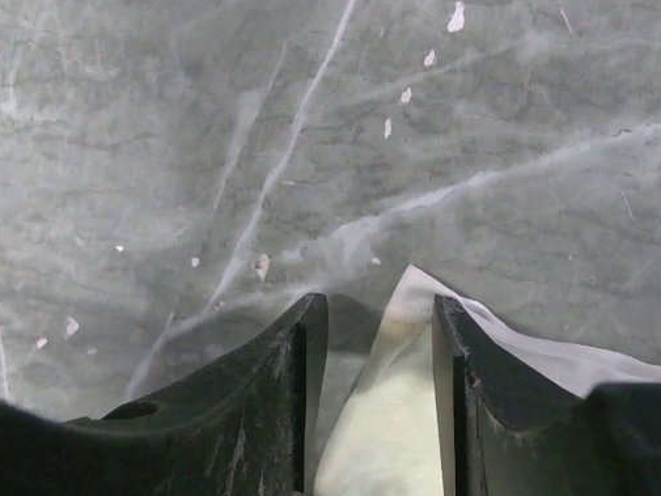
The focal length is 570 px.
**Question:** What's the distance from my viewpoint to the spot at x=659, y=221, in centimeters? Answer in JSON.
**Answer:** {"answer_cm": 13.0}

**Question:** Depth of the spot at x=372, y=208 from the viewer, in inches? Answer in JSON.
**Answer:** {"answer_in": 5.8}

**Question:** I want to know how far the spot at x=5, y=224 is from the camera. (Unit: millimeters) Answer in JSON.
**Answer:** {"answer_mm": 179}

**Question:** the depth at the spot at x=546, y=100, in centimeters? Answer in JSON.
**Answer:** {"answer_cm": 12.9}

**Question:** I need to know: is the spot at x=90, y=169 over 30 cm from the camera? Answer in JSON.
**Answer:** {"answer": false}

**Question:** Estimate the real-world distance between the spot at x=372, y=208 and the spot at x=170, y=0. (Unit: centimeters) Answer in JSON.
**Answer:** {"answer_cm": 7.2}

